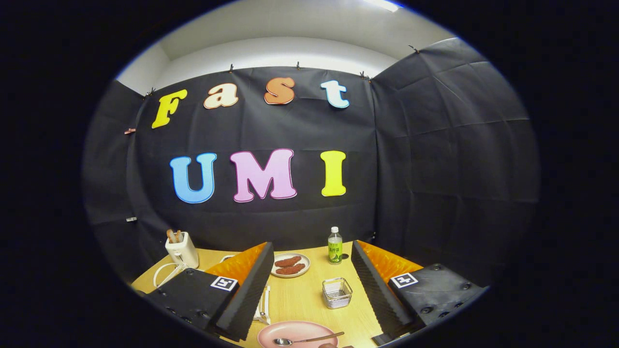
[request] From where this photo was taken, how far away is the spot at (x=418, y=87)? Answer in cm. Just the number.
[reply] 63.3
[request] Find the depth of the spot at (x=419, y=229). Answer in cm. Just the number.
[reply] 72.7
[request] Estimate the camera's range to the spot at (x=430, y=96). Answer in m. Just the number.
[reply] 0.576
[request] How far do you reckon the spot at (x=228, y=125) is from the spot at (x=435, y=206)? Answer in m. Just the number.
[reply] 1.260
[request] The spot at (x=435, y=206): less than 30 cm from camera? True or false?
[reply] False.
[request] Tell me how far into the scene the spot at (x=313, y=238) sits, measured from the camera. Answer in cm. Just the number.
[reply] 89.9
